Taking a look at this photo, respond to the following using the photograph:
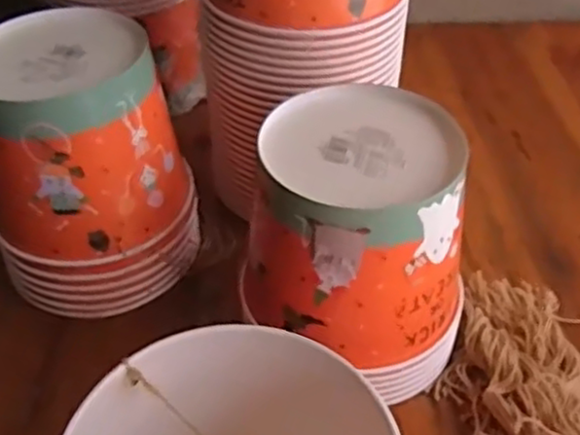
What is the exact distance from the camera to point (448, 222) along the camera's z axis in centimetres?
43.0

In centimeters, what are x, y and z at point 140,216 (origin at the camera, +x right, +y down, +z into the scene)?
(-11.1, -0.1, 51.4)

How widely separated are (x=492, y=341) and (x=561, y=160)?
0.847ft

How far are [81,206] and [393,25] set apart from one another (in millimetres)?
281

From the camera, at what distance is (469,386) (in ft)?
1.655

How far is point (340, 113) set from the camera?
0.464 metres

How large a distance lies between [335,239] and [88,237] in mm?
195

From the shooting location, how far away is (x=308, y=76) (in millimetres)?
552

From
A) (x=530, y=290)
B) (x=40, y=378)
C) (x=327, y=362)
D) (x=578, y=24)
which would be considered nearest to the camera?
(x=327, y=362)

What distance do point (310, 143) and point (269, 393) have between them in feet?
0.540

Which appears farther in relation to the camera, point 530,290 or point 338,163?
point 530,290

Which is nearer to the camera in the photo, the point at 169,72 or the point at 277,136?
the point at 277,136

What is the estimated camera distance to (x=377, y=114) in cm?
46.4

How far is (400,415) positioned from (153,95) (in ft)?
0.939

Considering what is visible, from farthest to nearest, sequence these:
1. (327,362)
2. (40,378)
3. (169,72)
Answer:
1. (169,72)
2. (40,378)
3. (327,362)

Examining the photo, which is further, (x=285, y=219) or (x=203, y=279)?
(x=203, y=279)

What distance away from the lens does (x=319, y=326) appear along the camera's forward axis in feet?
1.507

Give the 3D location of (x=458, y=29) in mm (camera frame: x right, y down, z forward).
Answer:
(210, -234, 871)

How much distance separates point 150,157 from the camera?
1.650 feet

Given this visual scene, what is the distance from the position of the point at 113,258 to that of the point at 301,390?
8.40 inches

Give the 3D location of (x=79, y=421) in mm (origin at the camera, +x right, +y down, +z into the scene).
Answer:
(-105, 101, 343)

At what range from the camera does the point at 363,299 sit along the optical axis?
0.439 m

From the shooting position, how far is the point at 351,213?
1.316 ft
